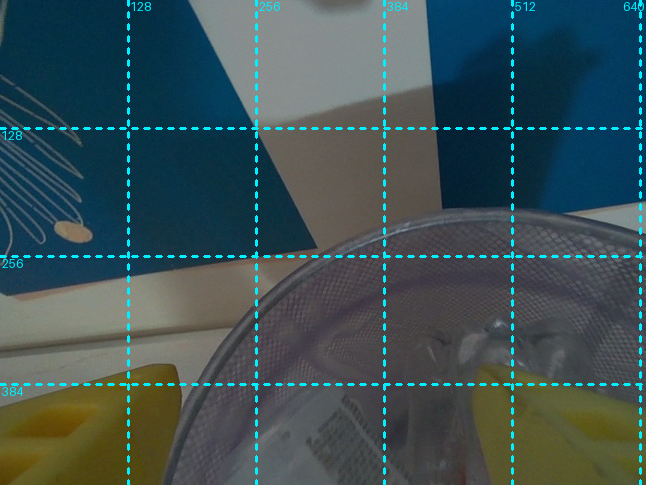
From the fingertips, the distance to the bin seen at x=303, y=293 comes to 4.4 inches.
